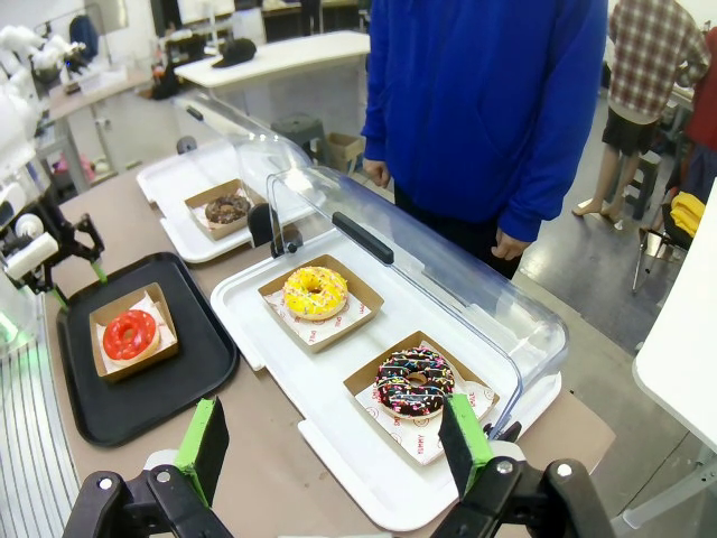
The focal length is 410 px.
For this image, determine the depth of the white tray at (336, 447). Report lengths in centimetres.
44.0 cm from the camera.

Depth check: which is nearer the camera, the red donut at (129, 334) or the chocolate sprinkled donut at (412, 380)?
The chocolate sprinkled donut is closer to the camera.

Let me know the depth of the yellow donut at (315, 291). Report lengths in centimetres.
Looks like 59.7 cm.

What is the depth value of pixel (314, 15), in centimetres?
Maybe 334.3 cm.

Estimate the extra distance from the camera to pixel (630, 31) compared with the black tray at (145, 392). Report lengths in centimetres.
Estimated 71.2 cm.

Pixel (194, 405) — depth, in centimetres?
48.1 cm from the camera.

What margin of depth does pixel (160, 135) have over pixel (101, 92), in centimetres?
Pixel (160, 135) is 122.6 cm farther back.

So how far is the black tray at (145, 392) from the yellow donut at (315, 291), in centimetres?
Close to 28.9 cm.

